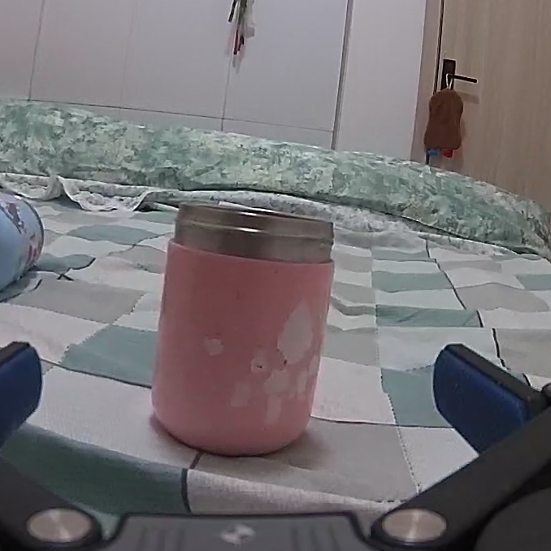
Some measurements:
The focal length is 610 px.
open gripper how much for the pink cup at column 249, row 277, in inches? 3.1
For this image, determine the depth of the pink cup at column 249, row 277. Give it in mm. 266
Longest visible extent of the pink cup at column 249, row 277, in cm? 11.5
